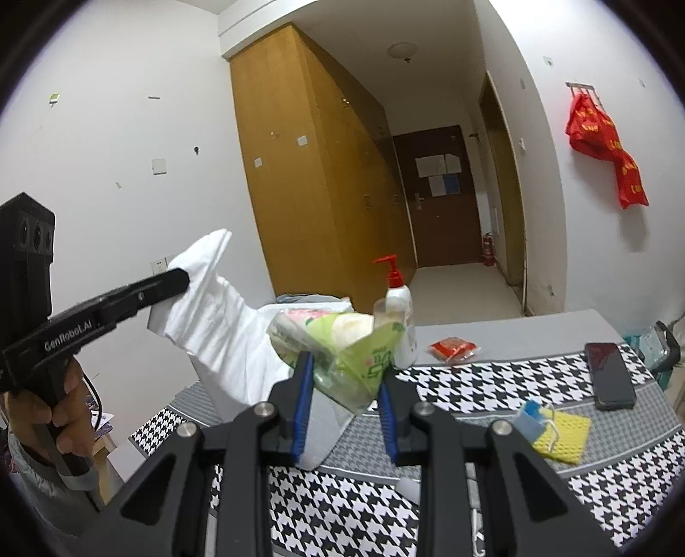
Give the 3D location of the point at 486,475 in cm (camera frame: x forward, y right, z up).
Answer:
(5.6, 4.3, -5.5)

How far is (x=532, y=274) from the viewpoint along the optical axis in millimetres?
1611

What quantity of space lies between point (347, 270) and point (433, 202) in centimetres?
259.4

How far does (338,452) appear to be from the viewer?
0.987 feet

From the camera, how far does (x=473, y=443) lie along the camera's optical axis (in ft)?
0.21

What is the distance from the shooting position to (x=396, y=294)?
1.390 feet

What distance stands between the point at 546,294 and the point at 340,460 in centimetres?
167.9

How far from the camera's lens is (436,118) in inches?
119.93

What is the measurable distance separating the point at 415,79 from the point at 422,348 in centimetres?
344.3

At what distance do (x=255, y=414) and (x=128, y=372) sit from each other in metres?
1.26

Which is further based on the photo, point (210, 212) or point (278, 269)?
point (278, 269)

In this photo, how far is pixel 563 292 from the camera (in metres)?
1.04

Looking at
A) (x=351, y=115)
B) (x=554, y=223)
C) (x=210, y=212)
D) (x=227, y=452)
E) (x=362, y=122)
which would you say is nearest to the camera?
(x=227, y=452)

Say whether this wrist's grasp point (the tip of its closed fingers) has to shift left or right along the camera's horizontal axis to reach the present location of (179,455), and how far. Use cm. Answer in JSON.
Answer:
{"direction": "left", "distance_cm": 4.8}

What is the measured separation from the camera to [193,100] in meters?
1.12

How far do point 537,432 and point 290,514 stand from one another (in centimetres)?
27.2

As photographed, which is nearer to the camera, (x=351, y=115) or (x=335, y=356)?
(x=335, y=356)

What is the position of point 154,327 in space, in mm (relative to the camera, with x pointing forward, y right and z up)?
(148, -132, -25)

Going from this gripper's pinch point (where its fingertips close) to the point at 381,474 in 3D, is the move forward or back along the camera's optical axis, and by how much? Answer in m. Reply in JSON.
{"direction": "forward", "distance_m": 0.123}

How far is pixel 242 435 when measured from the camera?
0.07 meters

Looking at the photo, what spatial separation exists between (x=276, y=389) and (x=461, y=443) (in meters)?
0.07

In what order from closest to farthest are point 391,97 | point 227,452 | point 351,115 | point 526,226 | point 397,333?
1. point 227,452
2. point 397,333
3. point 526,226
4. point 351,115
5. point 391,97

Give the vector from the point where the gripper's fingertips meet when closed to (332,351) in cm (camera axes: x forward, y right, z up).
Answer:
(-2.3, -0.5, 1.2)

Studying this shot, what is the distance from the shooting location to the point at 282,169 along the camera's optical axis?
150.7 cm

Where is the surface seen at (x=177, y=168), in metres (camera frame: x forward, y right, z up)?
(1.124, -0.913, 0.681)

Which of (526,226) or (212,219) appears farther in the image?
(526,226)

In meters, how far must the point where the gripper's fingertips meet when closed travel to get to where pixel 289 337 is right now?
0.03
